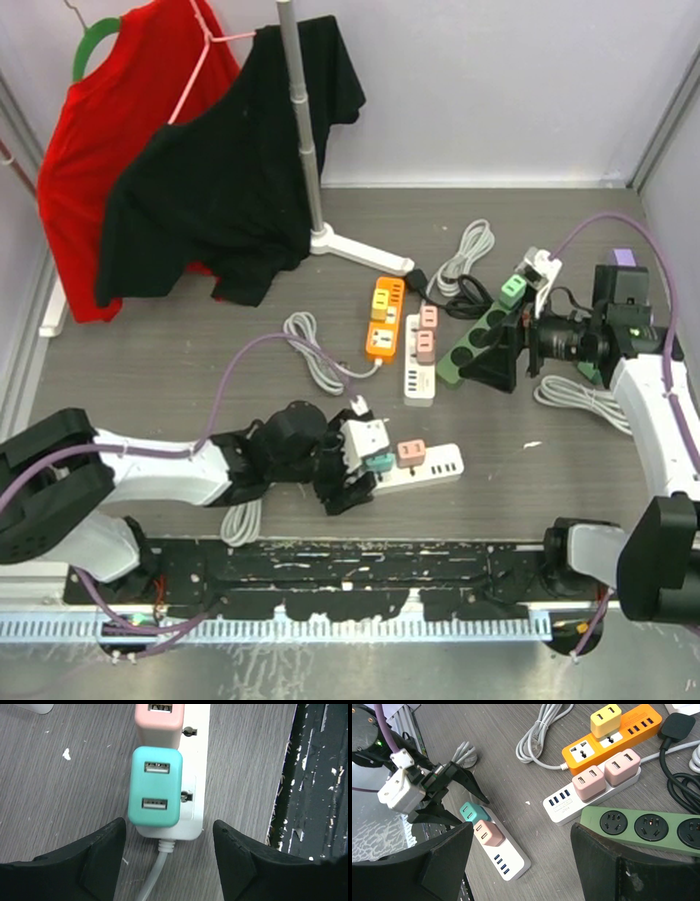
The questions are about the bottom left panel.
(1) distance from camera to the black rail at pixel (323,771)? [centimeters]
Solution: Around 17.9 cm.
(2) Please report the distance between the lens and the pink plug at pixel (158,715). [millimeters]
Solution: Around 97 mm.
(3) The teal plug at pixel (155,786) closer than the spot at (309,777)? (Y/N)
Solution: Y.
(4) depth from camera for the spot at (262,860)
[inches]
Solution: Around 2.7 in.
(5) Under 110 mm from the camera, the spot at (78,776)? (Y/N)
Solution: N.
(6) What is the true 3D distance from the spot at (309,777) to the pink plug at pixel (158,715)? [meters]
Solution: Around 0.158 m.
